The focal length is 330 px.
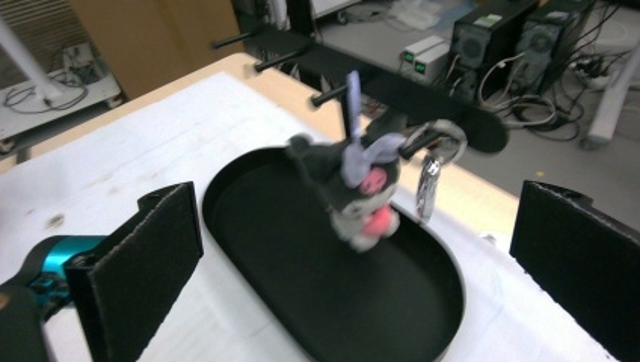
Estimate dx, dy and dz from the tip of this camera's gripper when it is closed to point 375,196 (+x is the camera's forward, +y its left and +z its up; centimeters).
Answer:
(12.6, -3.2, -0.3)

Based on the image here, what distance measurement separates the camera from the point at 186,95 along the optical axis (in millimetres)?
588

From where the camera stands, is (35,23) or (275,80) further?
(35,23)

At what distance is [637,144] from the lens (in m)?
1.19

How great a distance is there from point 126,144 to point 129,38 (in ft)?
5.02

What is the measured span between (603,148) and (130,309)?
158.2 centimetres

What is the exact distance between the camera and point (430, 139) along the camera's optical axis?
15.3 cm

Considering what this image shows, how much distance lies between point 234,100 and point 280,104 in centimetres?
7.7

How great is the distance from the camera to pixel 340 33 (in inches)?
84.89

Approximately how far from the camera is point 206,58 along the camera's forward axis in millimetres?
1957

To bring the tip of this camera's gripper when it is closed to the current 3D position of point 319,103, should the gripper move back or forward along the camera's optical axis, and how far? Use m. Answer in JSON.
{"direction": "forward", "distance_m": 0.077}

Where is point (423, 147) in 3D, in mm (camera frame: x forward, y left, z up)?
(151, -48, 16)

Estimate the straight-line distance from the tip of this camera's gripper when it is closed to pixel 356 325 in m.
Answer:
0.20

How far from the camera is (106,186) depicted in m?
0.45

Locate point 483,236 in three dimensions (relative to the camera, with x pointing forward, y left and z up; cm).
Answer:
(34.3, -17.3, -5.7)

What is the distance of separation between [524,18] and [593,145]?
56.5 centimetres

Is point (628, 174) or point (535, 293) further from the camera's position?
point (628, 174)

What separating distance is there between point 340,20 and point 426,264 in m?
2.32

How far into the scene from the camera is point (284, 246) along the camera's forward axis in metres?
0.34

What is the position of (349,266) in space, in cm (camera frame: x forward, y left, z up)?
(31.6, -2.9, -8.2)

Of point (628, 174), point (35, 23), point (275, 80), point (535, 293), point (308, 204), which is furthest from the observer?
point (35, 23)

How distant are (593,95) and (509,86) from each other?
0.34 meters

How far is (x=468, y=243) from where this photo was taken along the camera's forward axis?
319mm

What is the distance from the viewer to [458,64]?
1.41 metres

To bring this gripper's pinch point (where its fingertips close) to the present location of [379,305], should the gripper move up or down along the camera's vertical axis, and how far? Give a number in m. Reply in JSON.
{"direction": "down", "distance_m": 0.100}

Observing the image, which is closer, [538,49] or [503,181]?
[503,181]

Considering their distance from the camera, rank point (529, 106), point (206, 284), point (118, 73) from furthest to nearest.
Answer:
point (118, 73) > point (529, 106) > point (206, 284)
